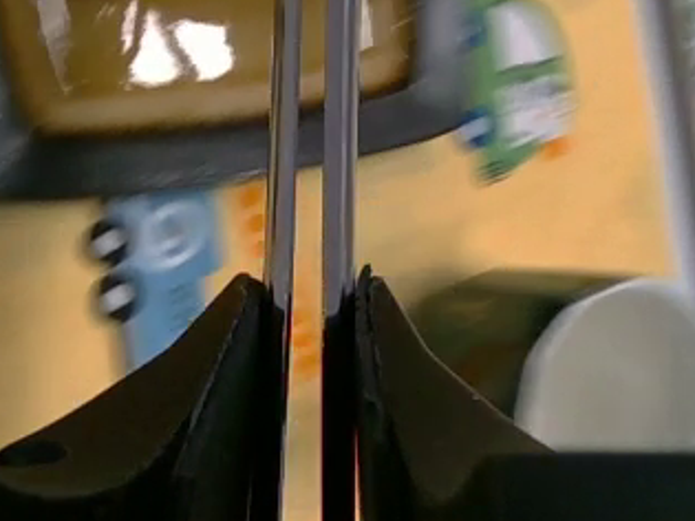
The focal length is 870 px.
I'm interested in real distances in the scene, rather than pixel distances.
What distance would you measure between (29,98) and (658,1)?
0.290 meters

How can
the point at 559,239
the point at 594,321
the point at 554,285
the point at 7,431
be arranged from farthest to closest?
1. the point at 559,239
2. the point at 7,431
3. the point at 554,285
4. the point at 594,321

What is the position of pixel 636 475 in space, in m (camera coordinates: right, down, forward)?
(0.011, 0.008, 0.034)

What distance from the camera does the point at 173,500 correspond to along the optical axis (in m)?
0.065

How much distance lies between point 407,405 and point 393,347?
19mm

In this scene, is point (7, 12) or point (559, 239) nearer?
point (7, 12)

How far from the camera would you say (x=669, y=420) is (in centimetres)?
28.5

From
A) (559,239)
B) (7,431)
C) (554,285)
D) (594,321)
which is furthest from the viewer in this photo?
(559,239)

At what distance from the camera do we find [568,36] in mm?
389

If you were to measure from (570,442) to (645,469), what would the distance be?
247 millimetres

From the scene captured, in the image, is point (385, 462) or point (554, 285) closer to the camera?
point (385, 462)

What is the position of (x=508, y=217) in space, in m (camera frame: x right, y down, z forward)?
(0.072, -0.019, 0.385)

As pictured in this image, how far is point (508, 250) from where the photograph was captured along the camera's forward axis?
1.267 ft

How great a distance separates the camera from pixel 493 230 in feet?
1.255

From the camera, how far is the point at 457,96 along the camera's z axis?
345 mm

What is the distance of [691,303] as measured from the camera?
284mm

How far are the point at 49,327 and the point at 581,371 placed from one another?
0.187 m

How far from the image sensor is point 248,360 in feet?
0.363

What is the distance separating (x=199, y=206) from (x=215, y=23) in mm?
70

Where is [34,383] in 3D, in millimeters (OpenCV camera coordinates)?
(-113, 44, 316)

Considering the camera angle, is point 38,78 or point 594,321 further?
point 38,78

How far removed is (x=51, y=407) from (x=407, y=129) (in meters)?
0.169

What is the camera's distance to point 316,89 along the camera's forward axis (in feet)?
0.926
